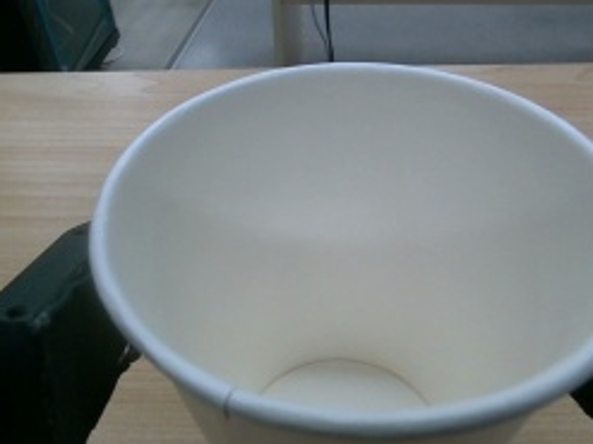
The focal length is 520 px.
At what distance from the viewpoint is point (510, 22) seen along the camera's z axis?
80.35 inches

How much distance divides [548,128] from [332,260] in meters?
0.05

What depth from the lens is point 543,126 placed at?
88 mm

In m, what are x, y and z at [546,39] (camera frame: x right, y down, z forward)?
(0.918, -0.672, 1.914)

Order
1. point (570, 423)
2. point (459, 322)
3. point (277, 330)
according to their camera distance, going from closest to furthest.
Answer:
point (459, 322)
point (277, 330)
point (570, 423)

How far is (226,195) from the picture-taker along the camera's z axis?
0.09 meters

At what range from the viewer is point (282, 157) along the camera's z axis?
0.09 metres

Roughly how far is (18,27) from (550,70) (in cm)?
128.2

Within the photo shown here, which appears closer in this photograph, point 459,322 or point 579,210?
point 579,210

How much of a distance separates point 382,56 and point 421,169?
186.1cm

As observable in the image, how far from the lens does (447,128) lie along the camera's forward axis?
4.01 inches

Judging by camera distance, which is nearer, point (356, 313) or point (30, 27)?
point (356, 313)

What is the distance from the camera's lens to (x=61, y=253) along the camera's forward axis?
0.251 feet

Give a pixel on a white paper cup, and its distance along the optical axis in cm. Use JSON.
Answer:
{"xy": [370, 277], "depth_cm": 11.1}

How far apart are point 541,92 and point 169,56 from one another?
1.82 metres

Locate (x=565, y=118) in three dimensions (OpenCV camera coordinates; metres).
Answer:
(0.133, -0.051, 0.258)

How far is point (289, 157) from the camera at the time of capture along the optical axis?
0.09 meters

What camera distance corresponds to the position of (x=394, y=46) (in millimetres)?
1909
